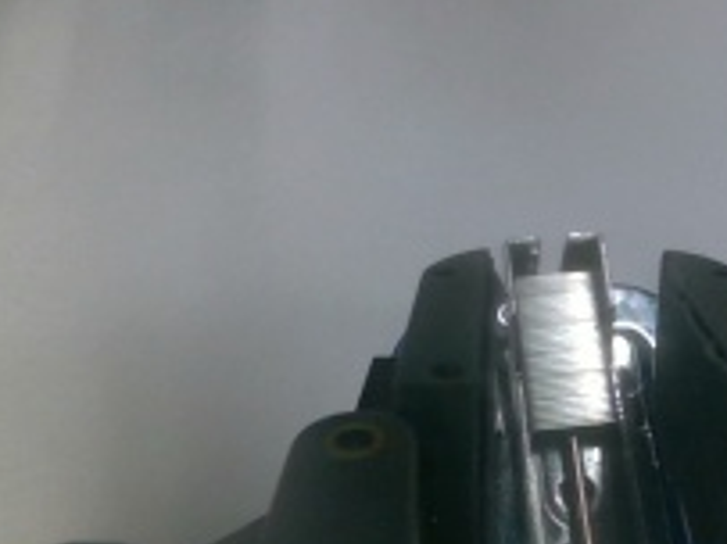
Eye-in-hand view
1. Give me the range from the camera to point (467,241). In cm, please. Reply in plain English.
Point (467,241) is at a depth of 16.3 centimetres.
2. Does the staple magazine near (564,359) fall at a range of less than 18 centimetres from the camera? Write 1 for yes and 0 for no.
1
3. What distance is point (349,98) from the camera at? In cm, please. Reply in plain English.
Point (349,98) has a depth from the camera of 18.6 centimetres.
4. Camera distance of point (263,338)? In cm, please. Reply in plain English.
The picture puts point (263,338) at a depth of 15.9 centimetres.
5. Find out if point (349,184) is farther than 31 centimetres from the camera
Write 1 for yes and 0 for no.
0
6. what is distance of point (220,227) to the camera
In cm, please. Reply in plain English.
The depth of point (220,227) is 17.4 centimetres.
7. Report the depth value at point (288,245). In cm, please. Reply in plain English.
In camera coordinates, point (288,245) has a depth of 16.9 centimetres.
